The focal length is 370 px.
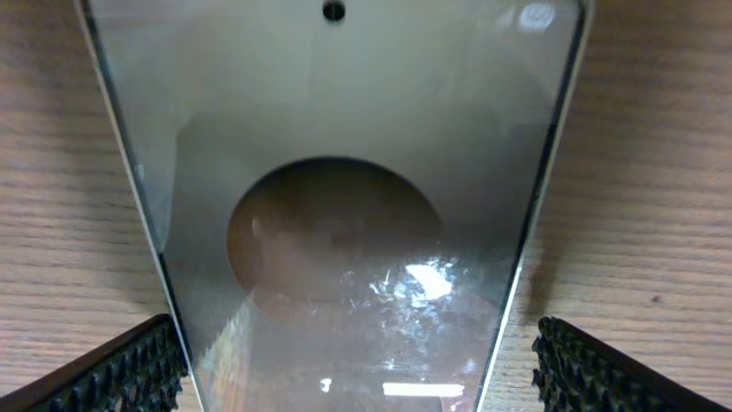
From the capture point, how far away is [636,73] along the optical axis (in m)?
0.07

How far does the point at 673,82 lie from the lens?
0.07m

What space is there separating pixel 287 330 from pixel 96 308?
1.96 inches

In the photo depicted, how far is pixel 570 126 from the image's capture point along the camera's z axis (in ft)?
0.25

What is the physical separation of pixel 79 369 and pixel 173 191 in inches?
1.40

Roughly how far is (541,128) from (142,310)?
4.11 inches

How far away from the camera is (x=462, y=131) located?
7.1cm

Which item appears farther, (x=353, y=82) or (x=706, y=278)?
(x=706, y=278)

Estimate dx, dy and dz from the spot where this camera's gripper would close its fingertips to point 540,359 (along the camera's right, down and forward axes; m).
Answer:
(0.047, 0.007, 0.003)

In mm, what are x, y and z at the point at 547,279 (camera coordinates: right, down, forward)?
(45, 19, 94)

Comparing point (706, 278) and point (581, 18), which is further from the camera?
point (706, 278)

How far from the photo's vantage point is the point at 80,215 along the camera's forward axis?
82 millimetres

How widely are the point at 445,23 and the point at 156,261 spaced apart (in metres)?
0.08

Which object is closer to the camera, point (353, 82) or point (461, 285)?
point (353, 82)

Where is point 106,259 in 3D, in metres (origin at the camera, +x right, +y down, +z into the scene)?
(-0.063, 0.013, 0.088)

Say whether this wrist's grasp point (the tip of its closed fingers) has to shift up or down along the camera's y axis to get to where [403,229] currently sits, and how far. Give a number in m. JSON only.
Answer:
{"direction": "up", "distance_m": 0.029}

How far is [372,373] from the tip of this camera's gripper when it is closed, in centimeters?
1.5

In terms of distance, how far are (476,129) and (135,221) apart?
0.251ft

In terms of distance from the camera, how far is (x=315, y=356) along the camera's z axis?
99mm

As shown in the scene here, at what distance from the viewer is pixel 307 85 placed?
6.6 centimetres

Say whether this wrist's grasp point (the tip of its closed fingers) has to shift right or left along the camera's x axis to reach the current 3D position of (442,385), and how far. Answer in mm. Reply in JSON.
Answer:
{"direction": "right", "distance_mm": 22}

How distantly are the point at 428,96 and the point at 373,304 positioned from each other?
5.1 centimetres

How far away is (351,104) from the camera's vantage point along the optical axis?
6.8cm

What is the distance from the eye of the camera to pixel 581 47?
67 millimetres

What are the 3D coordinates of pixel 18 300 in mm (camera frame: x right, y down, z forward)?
(-89, 24, 93)
